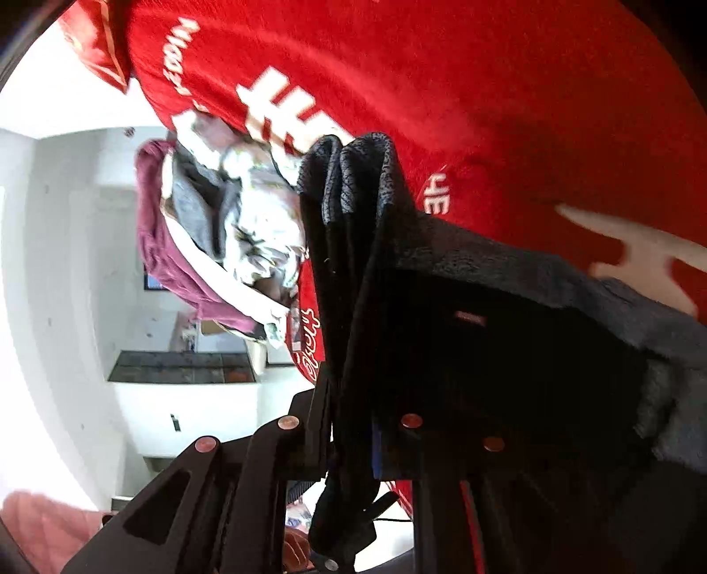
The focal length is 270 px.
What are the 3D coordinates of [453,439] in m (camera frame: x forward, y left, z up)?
(0.067, -0.030, -0.040)

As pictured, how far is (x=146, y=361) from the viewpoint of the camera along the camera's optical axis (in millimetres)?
3035

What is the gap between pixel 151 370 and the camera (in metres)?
2.89

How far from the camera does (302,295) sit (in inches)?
23.82

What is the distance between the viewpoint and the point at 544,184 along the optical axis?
0.19m

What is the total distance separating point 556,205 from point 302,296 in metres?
0.53

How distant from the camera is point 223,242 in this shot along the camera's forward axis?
0.54 m

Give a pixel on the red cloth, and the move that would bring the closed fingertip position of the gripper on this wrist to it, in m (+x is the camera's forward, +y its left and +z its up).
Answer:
(442,88), offset (0.052, -0.085, 0.230)

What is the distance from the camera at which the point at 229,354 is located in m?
3.69

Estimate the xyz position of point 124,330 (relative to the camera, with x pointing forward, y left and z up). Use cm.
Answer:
(316.3, 349.2, -47.3)

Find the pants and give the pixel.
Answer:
(354, 230)

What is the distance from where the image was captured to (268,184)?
1.635 feet

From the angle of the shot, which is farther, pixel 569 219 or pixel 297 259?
pixel 297 259

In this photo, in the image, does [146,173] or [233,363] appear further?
[233,363]

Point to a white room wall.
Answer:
[66, 221]

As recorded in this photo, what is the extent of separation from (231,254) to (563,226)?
57.3 centimetres

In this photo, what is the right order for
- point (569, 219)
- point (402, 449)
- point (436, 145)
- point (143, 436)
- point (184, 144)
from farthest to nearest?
point (143, 436), point (184, 144), point (436, 145), point (569, 219), point (402, 449)

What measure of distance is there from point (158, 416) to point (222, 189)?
142.13 inches

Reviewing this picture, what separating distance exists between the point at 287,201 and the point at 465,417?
1.695 feet

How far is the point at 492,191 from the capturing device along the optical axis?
0.799 feet
